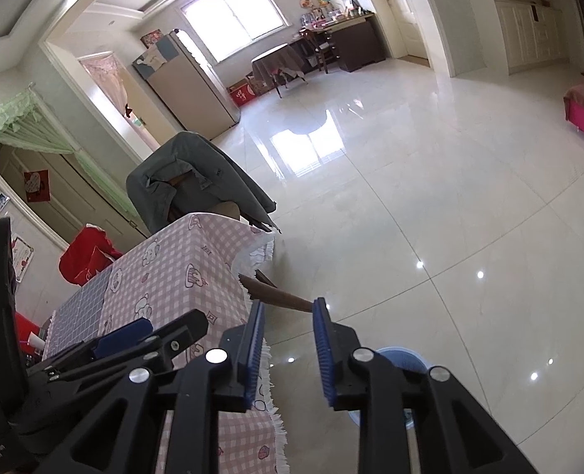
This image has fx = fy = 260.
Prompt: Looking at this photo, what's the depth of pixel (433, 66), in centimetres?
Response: 203 cm

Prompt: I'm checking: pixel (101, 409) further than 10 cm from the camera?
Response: no

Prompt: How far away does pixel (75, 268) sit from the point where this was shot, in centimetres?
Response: 104 cm

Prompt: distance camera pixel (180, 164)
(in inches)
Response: 41 in

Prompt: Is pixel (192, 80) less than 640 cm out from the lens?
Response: yes

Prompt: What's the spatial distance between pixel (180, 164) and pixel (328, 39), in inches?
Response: 127 in

